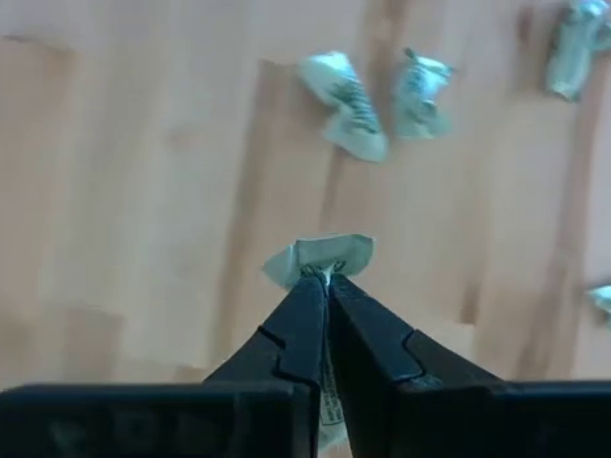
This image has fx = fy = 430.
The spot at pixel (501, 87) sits 217 millimeters from the camera.
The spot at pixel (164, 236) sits 205 millimeters from the camera.
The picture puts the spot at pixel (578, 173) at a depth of 221 millimeters.
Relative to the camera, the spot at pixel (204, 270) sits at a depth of 207 millimeters.
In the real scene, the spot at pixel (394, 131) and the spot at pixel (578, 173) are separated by 99 millimeters, point to point.
